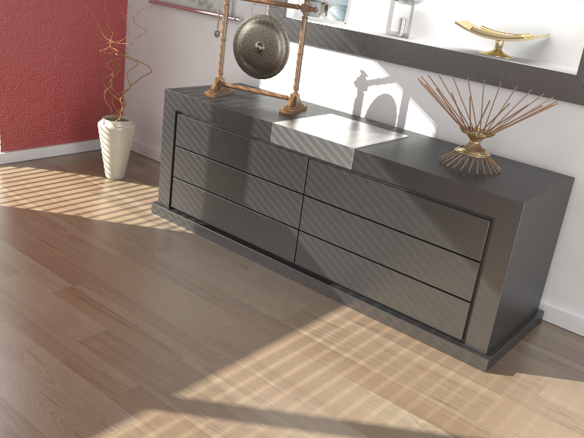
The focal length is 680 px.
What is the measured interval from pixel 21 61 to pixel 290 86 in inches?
57.0

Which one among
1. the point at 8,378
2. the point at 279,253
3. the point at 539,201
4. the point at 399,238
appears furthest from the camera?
the point at 279,253

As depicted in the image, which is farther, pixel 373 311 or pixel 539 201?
pixel 373 311

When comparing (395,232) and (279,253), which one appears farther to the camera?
(279,253)

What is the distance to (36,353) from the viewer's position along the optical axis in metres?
2.10

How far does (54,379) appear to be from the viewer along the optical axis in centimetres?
199

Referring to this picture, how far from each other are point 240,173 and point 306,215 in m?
0.38

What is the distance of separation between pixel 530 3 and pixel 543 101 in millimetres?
478

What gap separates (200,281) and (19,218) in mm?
950

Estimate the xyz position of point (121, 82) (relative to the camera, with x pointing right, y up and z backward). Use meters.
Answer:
(-1.04, 0.83, -4.11)

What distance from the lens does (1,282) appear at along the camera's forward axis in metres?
2.48

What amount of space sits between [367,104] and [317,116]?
0.94 feet

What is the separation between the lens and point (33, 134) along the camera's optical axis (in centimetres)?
377

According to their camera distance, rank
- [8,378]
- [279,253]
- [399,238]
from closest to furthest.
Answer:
1. [8,378]
2. [399,238]
3. [279,253]

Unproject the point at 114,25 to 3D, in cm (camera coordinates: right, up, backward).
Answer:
(-103, 113, -395)

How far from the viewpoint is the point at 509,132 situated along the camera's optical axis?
2690 mm

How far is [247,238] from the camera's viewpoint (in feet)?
9.64

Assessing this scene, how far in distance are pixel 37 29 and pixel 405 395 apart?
272cm

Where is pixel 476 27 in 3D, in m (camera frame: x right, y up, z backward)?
(0.77, 0.80, -2.84)

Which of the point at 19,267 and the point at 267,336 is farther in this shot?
the point at 19,267

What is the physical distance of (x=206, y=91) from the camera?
3145mm

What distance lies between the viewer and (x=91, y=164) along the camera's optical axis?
12.6 ft

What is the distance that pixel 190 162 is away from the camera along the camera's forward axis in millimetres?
3070
